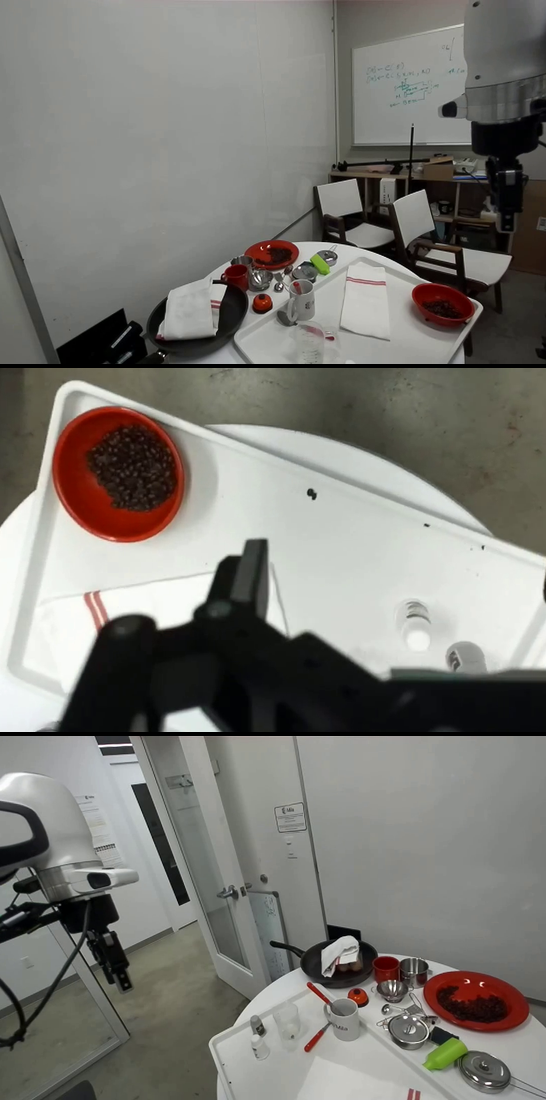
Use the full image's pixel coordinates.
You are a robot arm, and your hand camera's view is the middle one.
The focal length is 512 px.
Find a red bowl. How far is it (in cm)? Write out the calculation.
Pixel: (80, 483)
Edges: (105, 539), (132, 410)
Span in pixels = sqrt((132 - 105)^2 + (539 - 410)^2) = 132 px
Physical span: about 16.2 cm
Depth = focal length * physical span / span in pixels = 512 * 16.2 / 132 = 62.8 cm
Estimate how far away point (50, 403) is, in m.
1.470
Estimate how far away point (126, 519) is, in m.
0.652
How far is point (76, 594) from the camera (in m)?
0.712
